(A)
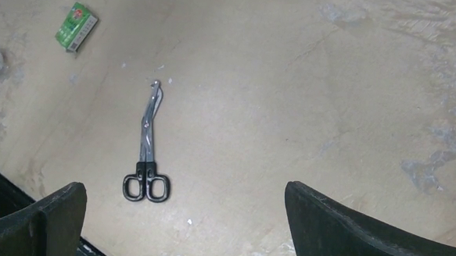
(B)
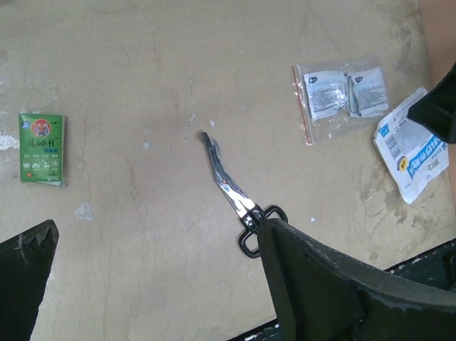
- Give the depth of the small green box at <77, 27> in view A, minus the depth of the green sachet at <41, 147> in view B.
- 6.6 inches
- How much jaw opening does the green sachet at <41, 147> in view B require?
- 1.3 inches
